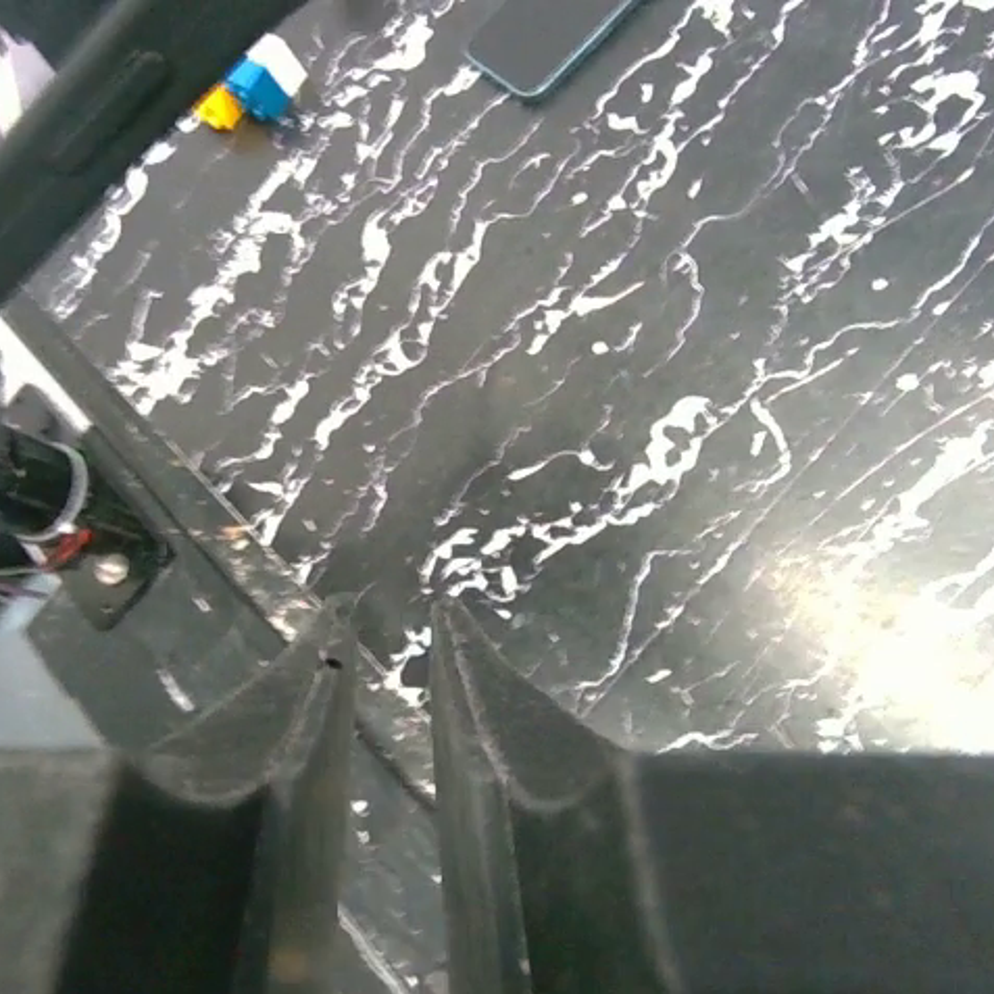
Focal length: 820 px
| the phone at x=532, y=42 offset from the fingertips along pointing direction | 43.5 centimeters |
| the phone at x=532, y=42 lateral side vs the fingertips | right |
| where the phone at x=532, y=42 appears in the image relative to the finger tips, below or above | above |
